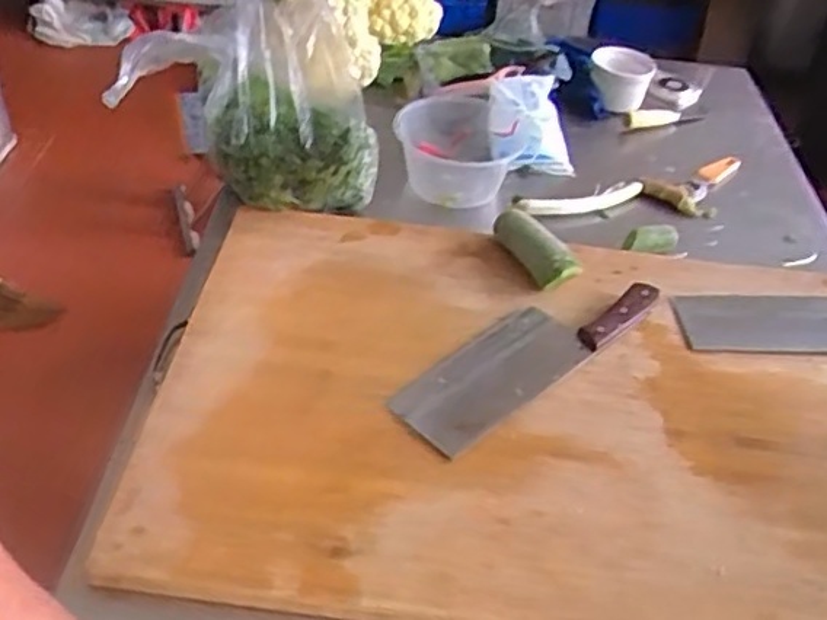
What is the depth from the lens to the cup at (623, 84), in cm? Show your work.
Edges: (623, 46), (623, 113)
True span across the view ≈ 10.1 cm
Apparent span = 113 - 46 = 67 px
Focal length ≈ 850 px
Depth = focal length × true span / apparent span = 850 × 10.1 / 67 = 128.1 cm
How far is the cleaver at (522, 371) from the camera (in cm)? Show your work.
Edges: (426, 441), (642, 283)
True span across the view ≈ 26.9 cm
Apparent span = √((642 - 426)² + (441 - 283)²) = 268 px
Depth = focal length × true span / apparent span = 850 × 26.9 / 268 = 85.3 cm
